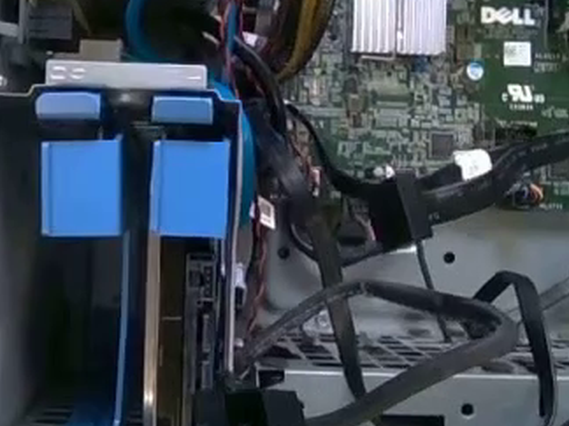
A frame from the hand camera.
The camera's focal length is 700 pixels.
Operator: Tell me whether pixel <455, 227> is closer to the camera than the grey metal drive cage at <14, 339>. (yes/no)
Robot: no
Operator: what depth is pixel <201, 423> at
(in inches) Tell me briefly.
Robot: Around 5.4 inches.
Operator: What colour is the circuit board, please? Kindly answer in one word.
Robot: Green
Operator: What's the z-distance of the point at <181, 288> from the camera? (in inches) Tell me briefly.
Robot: Depth: 7.6 inches.
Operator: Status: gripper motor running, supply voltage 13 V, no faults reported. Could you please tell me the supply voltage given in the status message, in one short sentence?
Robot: The supply voltage is 13 V.
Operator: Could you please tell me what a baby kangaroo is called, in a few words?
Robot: It's called a joey
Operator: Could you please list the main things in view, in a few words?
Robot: Circuit board, cables, drive bay, metal heatsink
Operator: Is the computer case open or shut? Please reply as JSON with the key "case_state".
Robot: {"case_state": "open"}
